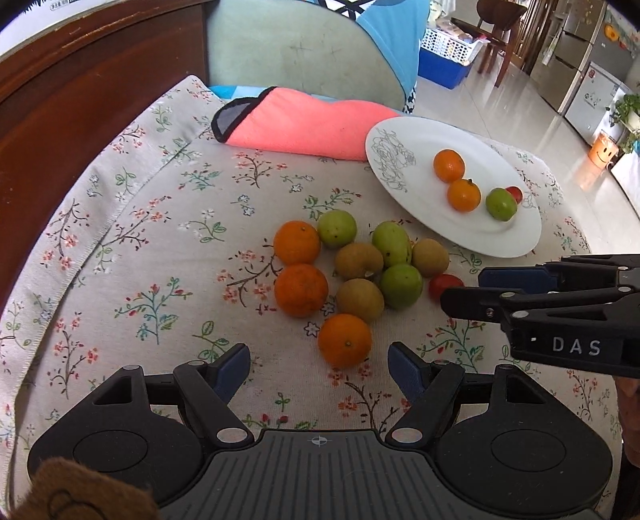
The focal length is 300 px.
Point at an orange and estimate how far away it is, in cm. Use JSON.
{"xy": [345, 340], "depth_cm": 15.6}
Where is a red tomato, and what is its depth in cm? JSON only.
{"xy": [443, 279], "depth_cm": 19.3}
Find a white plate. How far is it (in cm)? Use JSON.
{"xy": [403, 147], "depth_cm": 28.7}
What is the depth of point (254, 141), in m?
0.259
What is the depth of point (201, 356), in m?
0.163
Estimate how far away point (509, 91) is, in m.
1.781
